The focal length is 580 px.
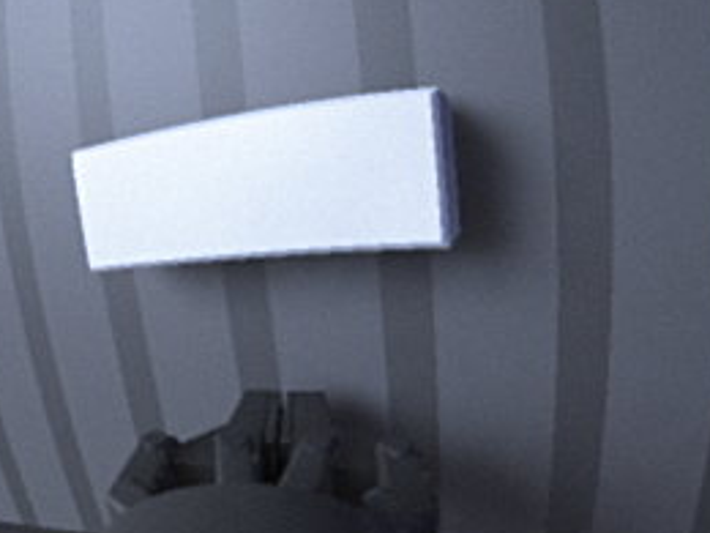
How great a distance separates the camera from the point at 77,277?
14.5 centimetres

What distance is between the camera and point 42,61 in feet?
0.441

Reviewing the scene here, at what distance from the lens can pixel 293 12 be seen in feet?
0.377

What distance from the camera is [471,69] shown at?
10.8 centimetres

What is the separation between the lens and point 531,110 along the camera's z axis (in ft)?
0.349

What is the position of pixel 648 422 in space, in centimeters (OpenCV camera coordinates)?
(6.4, 3.2, 11.1)

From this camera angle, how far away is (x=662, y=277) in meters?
0.105

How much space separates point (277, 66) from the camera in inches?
4.66

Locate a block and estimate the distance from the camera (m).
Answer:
(274, 184), 0.102 m

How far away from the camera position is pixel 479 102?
0.357ft

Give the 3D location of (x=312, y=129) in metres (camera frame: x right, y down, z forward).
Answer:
(-0.007, -0.024, 0.098)
